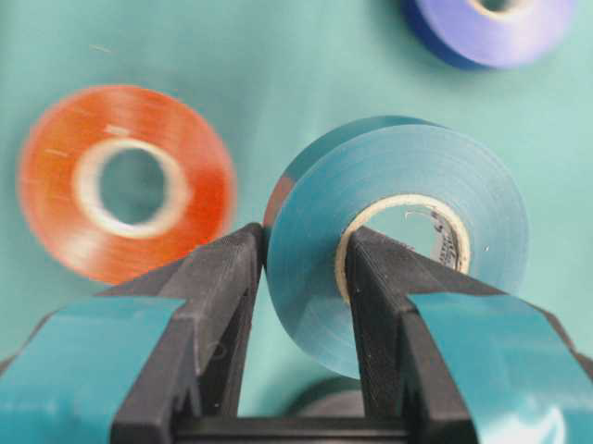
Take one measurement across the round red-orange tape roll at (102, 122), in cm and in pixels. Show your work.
Actual size ≈ 7.5 cm
Opposite edges: (30, 224), (214, 132)
Size in the image = sqrt((214 - 30)^2 + (224 - 132)^2) = 206 px
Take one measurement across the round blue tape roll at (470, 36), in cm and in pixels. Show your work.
Actual size ≈ 6.6 cm
Opposite edges: (417, 34), (563, 34)
Size in the image = 563 - 417 = 146 px
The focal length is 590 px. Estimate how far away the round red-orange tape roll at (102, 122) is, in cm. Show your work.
Distance = focal length * actual size / size in the image = 590 * 7.5 / 206 = 21.5 cm
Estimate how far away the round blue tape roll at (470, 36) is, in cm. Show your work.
Distance = focal length * actual size / size in the image = 590 * 6.6 / 146 = 26.7 cm
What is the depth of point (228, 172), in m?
0.23
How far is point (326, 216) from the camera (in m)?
0.14
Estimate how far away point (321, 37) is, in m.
0.25
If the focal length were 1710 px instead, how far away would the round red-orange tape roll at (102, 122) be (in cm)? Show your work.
Distance = focal length * actual size / size in the image = 1710 * 7.5 / 206 = 62.3 cm
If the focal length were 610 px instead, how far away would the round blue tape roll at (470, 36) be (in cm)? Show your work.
Distance = focal length * actual size / size in the image = 610 * 6.6 / 146 = 27.6 cm
